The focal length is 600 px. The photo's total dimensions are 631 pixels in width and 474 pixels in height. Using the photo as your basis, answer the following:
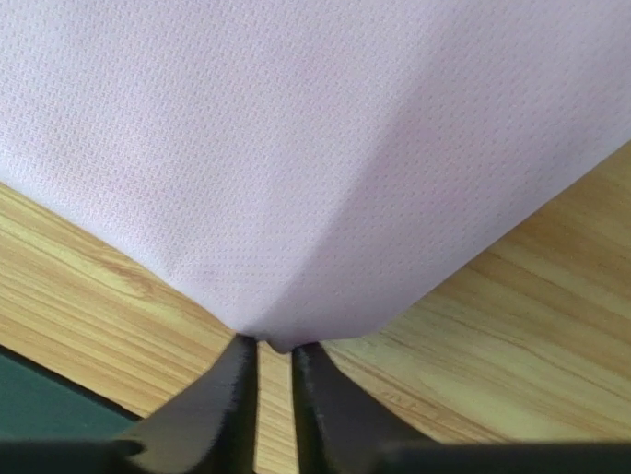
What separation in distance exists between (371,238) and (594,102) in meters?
0.048

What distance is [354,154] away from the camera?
0.385 ft

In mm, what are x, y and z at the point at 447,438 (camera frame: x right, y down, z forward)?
(35, 54, 159)

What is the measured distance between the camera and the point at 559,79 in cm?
10.1

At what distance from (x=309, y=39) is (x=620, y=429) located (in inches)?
4.51

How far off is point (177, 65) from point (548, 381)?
108mm

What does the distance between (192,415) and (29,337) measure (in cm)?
11.7

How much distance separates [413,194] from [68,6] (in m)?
0.077

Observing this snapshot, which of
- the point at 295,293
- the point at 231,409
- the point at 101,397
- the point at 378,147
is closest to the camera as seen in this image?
the point at 231,409

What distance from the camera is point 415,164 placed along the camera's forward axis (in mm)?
115

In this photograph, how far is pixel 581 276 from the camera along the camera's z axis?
123mm

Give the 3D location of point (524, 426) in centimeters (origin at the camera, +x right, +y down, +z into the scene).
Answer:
(5.2, 4.8, 15.0)

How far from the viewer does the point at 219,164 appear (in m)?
0.128

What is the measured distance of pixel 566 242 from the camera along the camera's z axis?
0.392 ft

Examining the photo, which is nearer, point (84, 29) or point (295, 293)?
point (84, 29)

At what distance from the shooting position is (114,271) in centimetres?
15.4

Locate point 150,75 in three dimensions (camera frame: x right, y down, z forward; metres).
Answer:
(-0.033, -0.033, 0.120)

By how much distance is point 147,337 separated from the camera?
0.545 ft

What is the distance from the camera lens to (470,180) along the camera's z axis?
0.114 metres

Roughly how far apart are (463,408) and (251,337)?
0.192 ft

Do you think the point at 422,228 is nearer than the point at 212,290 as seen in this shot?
Yes

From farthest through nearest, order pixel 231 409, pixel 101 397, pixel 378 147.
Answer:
pixel 101 397 > pixel 378 147 > pixel 231 409

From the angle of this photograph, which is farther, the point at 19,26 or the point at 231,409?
the point at 19,26
